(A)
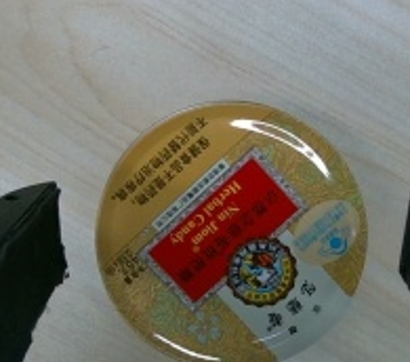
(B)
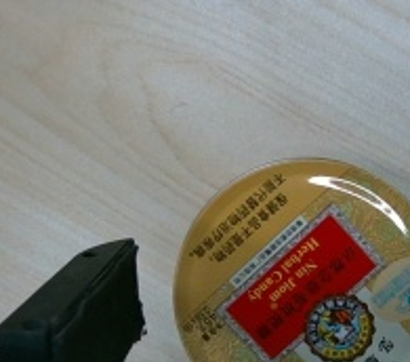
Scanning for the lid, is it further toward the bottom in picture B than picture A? yes
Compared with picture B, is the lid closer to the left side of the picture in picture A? yes
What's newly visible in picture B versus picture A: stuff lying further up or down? up
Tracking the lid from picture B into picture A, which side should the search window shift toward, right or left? left
